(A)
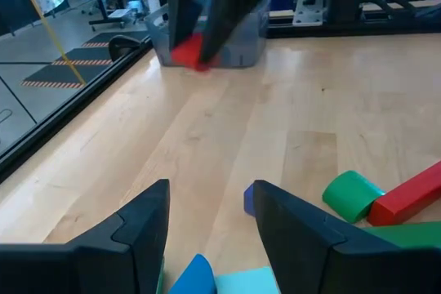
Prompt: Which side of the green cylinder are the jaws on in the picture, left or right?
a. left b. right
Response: a

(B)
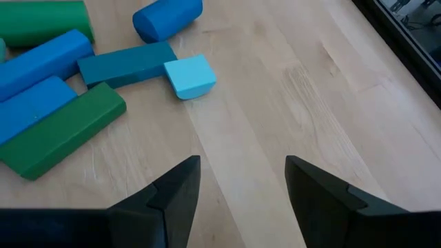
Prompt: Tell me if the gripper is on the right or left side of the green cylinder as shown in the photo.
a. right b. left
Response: a

